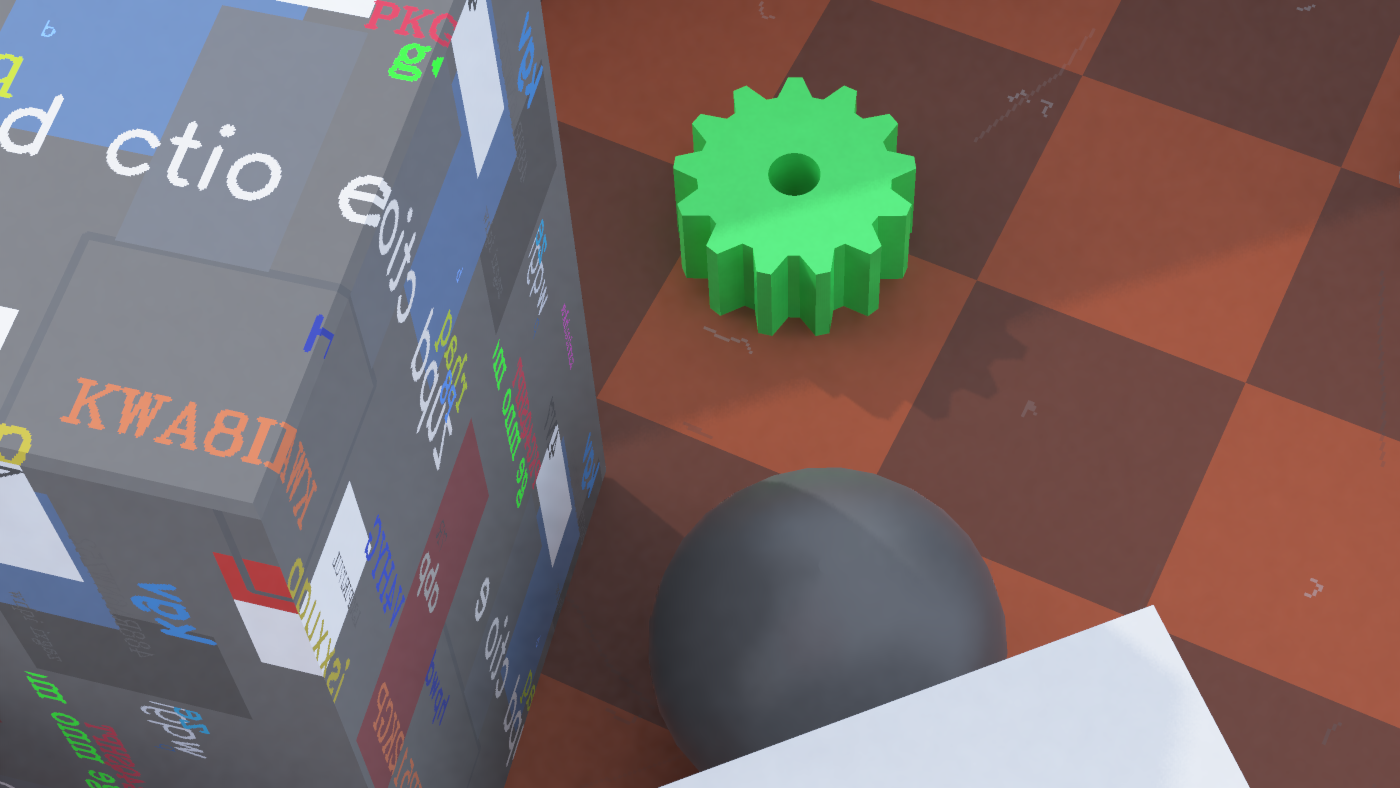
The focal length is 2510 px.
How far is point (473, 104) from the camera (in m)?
0.220
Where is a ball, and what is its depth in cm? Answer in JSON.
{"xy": [814, 611], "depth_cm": 26.1}
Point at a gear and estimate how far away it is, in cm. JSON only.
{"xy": [794, 206], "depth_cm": 31.7}
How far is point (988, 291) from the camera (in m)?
0.327
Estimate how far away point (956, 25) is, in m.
0.349
